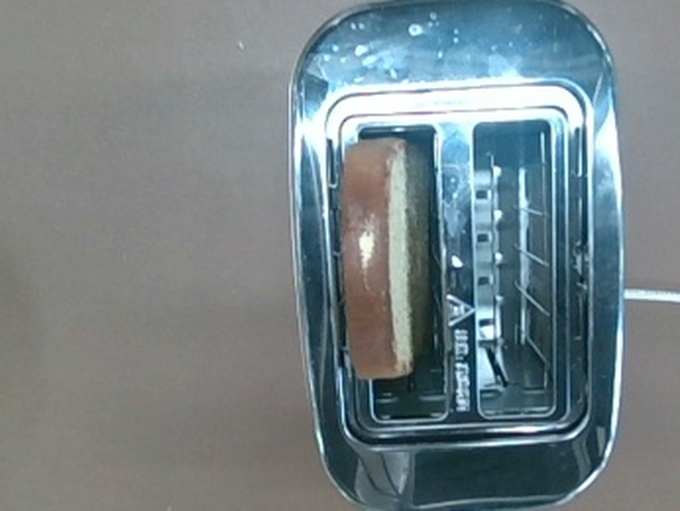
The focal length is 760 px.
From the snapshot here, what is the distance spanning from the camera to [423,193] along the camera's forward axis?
1.171 feet

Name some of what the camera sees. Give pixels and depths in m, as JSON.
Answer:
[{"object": "toaster", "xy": [458, 468], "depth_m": 0.364}]

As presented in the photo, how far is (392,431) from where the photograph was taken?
0.37 meters

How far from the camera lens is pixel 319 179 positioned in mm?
359

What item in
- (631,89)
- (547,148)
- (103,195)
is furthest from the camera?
(103,195)

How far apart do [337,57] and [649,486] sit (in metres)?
0.39

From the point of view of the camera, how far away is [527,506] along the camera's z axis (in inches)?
14.33

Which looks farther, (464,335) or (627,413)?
(627,413)

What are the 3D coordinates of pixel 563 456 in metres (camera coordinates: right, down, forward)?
(0.110, 0.099, 0.360)

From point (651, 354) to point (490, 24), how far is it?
298 mm

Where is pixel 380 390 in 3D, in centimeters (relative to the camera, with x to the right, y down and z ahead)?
(2.0, 6.7, 37.2)

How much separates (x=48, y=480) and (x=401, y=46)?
42.8 centimetres

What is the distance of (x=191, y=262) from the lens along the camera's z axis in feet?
1.81

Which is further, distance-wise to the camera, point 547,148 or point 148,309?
point 148,309

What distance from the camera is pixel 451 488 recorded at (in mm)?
365

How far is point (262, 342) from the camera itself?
551 millimetres

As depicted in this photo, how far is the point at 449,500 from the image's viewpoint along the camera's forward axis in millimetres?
366

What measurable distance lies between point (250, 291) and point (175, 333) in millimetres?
63
